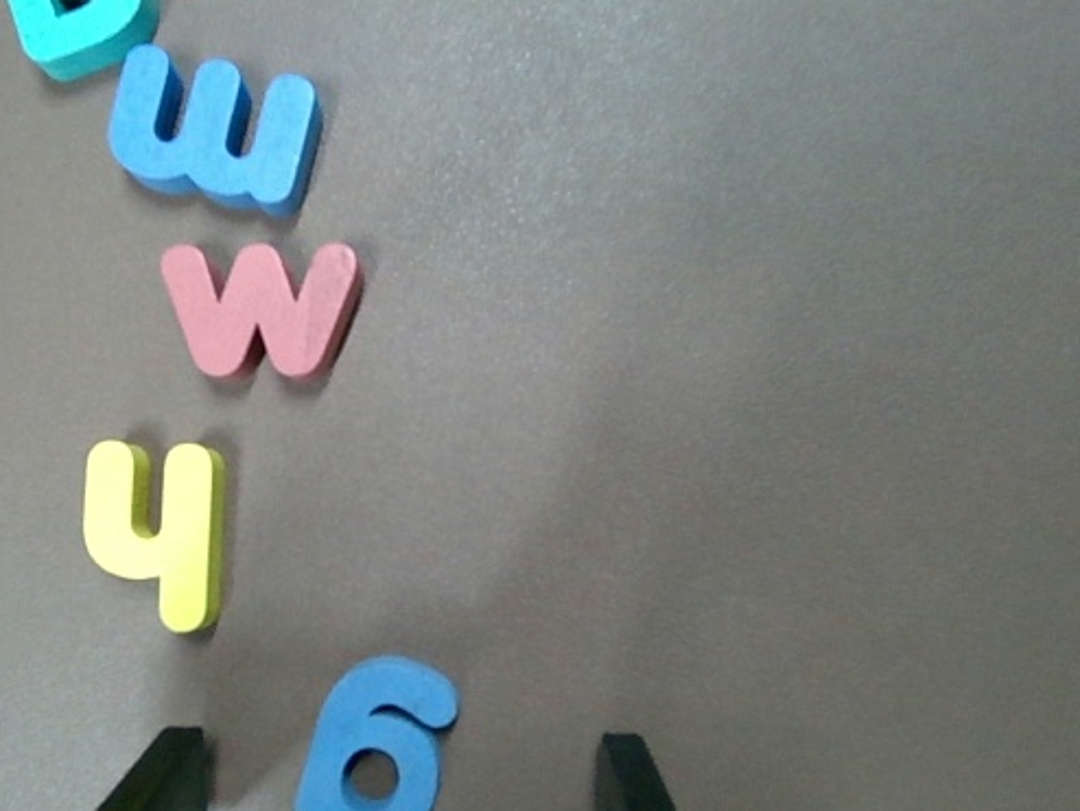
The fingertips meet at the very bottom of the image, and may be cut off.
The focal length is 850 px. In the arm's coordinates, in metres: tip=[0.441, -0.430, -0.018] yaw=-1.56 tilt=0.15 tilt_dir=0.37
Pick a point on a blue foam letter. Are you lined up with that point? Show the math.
Blue foam letter: pixel (388, 709)
Where the gripper would land: (401, 788)
Error right in the image ≈ 0.000 m
Error up in the image ≈ 0.018 m
Image right, in the arm's axes = (cos(yaw), sin(yaw)) = (cos(-1.56), sin(-1.56)) = (0.011, -1.000)
Image up, in the arm's axes = (-sin(yaw), cos(yaw)) = (1.000, 0.011)
Move = error right × image right + error up × image up = 0.000 × (0.011, -1.000) + 0.018 × (1.000, 0.011) = (0.018, 0.000) m
Goal = tip + move = (0.441, -0.430) + (0.018, 0.000) = (0.459, -0.430) m
Length of the move = √(0.018² + 0.000²) = 0.018 m
Lined up (within 0.02 m)? 0.018 < 0.02, so yes
